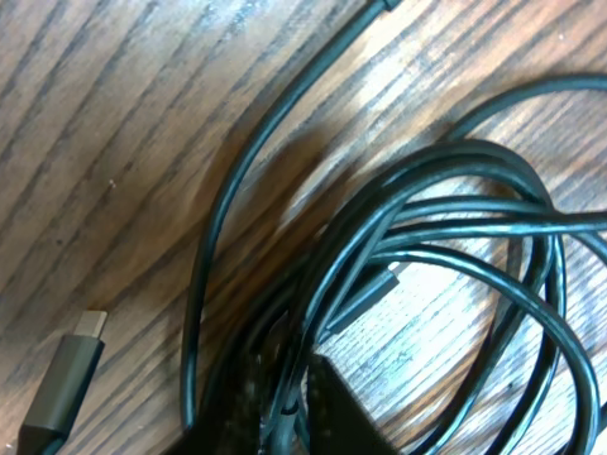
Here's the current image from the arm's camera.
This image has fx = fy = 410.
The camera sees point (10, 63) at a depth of 84 millimetres.
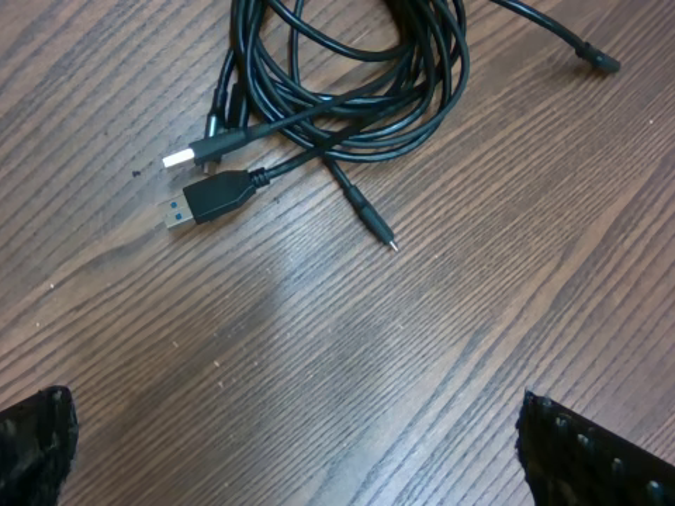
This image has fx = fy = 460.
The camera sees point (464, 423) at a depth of 257 millimetres.
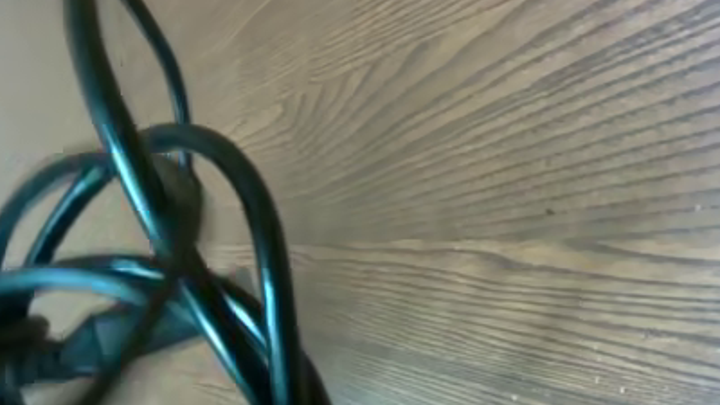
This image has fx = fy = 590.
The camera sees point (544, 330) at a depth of 292 millimetres.
